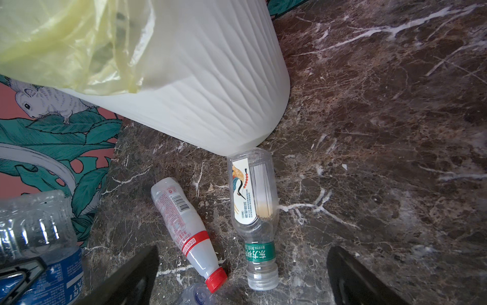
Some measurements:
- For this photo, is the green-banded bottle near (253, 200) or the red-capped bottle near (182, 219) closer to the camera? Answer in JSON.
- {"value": "green-banded bottle"}
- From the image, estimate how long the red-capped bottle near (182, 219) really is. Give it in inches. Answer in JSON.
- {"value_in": 7.9}
